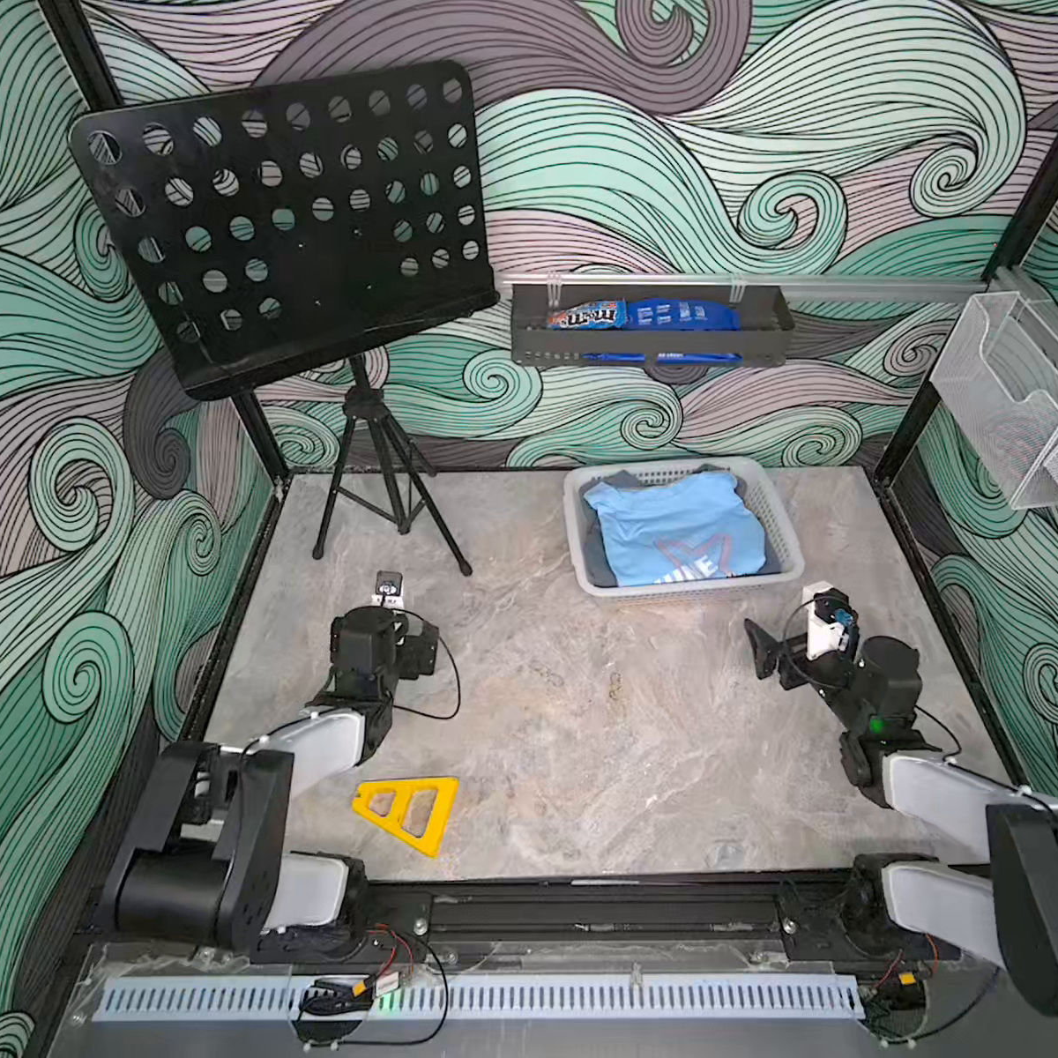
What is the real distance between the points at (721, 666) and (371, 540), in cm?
62.3
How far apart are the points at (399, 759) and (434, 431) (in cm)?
60.9
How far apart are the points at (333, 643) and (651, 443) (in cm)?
68.8
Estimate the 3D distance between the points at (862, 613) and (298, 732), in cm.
87.4
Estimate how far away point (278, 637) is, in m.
1.000
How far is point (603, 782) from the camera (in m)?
0.861
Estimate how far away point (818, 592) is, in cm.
75.4
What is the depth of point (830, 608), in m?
0.731
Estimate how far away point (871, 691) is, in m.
0.688
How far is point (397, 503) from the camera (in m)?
1.074
